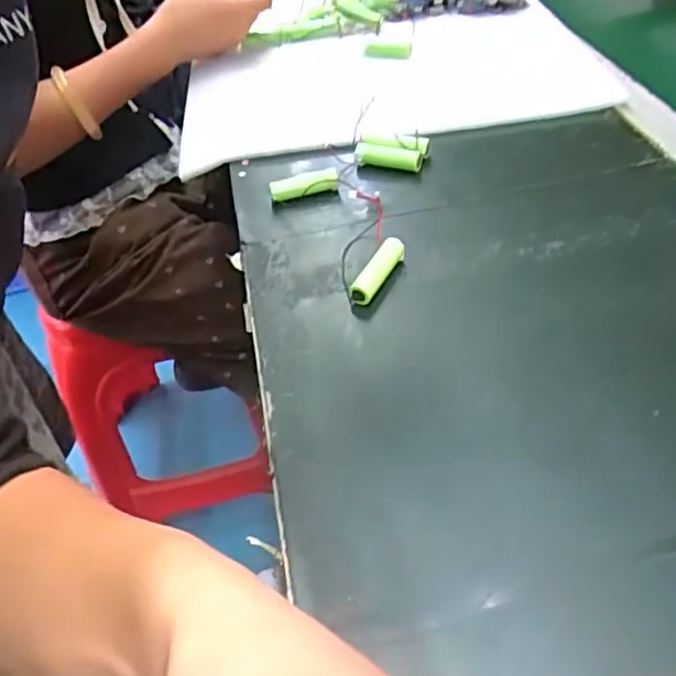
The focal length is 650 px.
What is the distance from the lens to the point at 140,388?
4.623ft

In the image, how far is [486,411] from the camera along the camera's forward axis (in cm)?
33.1

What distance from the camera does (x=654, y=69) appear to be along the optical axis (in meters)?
0.907

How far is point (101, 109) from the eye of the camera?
0.628 meters

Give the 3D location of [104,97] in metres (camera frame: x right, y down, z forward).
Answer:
(-0.221, -0.227, 0.613)

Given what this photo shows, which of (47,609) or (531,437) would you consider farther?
(531,437)

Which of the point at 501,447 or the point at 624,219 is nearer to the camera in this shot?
the point at 501,447

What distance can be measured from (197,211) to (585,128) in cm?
48.5

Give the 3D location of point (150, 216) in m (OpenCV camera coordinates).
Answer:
(-0.223, -0.144, 0.769)

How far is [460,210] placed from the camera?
44.4 centimetres

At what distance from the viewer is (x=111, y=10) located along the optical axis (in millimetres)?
669

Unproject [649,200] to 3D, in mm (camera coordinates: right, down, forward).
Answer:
(204, -90, 427)

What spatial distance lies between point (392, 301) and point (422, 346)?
4.3 cm

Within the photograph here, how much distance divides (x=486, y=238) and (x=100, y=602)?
1.026 feet

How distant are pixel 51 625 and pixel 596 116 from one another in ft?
1.680

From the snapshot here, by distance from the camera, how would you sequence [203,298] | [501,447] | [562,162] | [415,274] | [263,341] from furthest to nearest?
[203,298] > [562,162] > [415,274] > [263,341] > [501,447]

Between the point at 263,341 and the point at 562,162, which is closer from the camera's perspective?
the point at 263,341

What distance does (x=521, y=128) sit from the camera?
0.518 m

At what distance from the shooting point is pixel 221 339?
79.3 cm

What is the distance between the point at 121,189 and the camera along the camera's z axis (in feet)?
2.437

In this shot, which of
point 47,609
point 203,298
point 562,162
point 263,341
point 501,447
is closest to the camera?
point 47,609

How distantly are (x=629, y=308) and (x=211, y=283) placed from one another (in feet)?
1.645

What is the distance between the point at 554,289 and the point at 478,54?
0.468 metres
